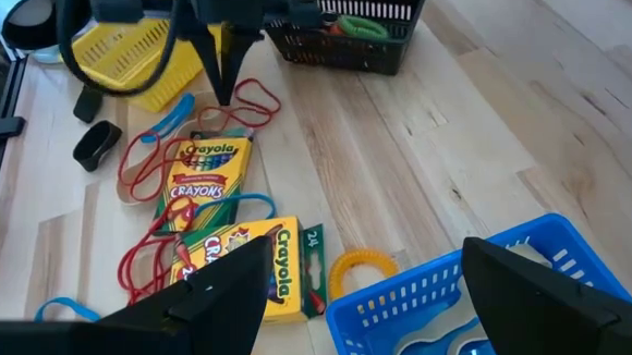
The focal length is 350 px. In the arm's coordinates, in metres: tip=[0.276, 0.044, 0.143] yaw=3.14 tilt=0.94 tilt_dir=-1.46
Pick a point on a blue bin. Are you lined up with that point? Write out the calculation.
Blue bin: at (389, 309)
Going straight down, the gripper lands at: (384, 341)
Gap right in the image ≈ 0.005 m
Gap up in the image ≈ 0.015 m
Image right, in the arm's axes = (cos(yaw), sin(yaw)) = (cos(3.14), sin(3.14)) = (-1.000, 0.002)
Image up, in the arm's axes = (-sin(yaw), cos(yaw)) = (-0.002, -1.000)
Move = gap right · image right + gap up · image up = 0.005 · (-1.000, 0.002) + 0.015 · (-0.002, -1.000) = (-0.005, -0.015) m
Goal = tip + move = (0.276, 0.044) + (-0.005, -0.015) = (0.271, 0.029) m
Distance to move = √((-0.005)² + (-0.015)²) = 0.016 m
Lined up (within 0.02 m)? 0.016 < 0.02, so yes
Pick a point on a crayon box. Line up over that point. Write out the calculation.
Crayon box: at (205, 178)
Going straight down, the gripper lands at: (384, 341)
Gap right in the image ≈ -0.153 m
Gap up in the image ≈ 0.141 m
Image right, in the arm's axes = (cos(yaw), sin(yaw)) = (cos(3.14), sin(3.14)) = (-1.000, 0.002)
Image up, in the arm's axes = (-sin(yaw), cos(yaw)) = (-0.002, -1.000)
Move = gap right · image right + gap up · image up = -0.153 · (-1.000, 0.002) + 0.141 · (-0.002, -1.000) = (0.153, -0.141) m
Goal = tip + move = (0.276, 0.044) + (0.153, -0.141) = (0.429, -0.097) m
Distance to move = √(0.153² + (-0.141)²) = 0.208 m
Already lined up (within 0.02 m)? 0.208 ≥ 0.02, so no
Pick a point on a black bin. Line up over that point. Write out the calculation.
Black bin: at (311, 47)
Going straight down, the gripper lands at: (384, 341)
Gap right in the image ≈ -0.056 m
Gap up in the image ≈ 0.289 m
Image right, in the arm's axes = (cos(yaw), sin(yaw)) = (cos(3.14), sin(3.14)) = (-1.000, 0.002)
Image up, in the arm's axes = (-sin(yaw), cos(yaw)) = (-0.002, -1.000)
Move = gap right · image right + gap up · image up = -0.056 · (-1.000, 0.002) + 0.289 · (-0.002, -1.000) = (0.055, -0.289) m
Goal = tip + move = (0.276, 0.044) + (0.055, -0.289) = (0.331, -0.245) m
Distance to move = √(0.055² + (-0.289)²) = 0.294 m
Already lined up (within 0.02 m)? 0.294 ≥ 0.02, so no
